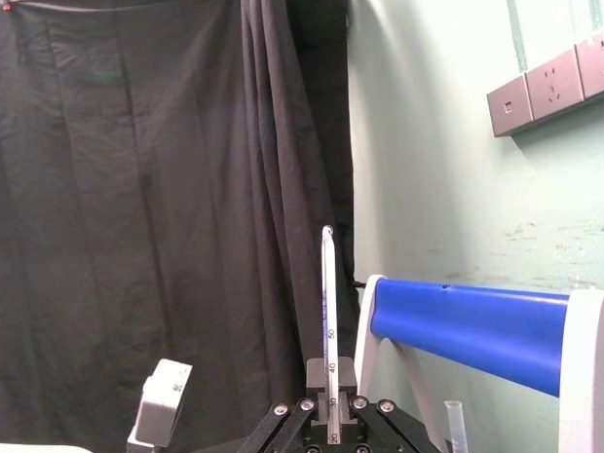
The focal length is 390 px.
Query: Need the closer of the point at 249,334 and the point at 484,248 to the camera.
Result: The point at 484,248.
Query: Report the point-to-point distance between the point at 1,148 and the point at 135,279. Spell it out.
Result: Twenty-one inches.
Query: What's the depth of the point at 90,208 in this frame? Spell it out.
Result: Forty-four inches.
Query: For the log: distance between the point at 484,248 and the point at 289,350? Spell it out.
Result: Twenty-one inches.
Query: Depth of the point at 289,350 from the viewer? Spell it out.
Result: Thirty-eight inches.
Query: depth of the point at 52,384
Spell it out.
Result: Forty-three inches.
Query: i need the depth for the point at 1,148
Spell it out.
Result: Forty-four inches.
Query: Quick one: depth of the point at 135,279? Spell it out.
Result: Forty-five inches.
